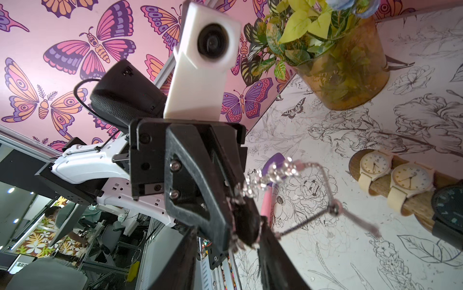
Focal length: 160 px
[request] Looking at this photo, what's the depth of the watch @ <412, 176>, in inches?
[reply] 7.3 inches
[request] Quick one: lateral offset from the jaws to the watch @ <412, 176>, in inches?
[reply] Right: 8.2 inches
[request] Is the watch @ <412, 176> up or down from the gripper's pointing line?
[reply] Down
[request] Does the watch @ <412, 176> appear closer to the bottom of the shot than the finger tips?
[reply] No
